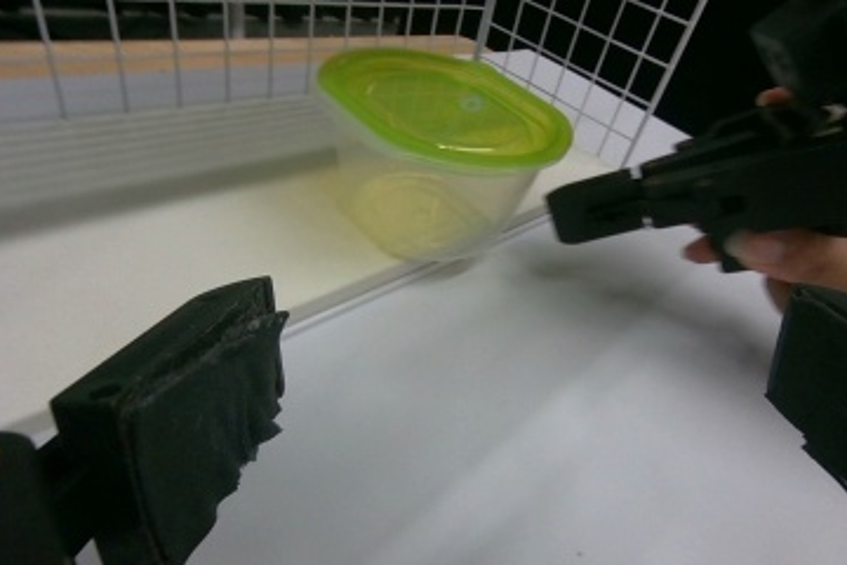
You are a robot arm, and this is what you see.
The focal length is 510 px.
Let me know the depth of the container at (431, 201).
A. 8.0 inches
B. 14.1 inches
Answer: A.
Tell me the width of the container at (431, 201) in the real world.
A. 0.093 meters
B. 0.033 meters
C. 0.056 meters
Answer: A.
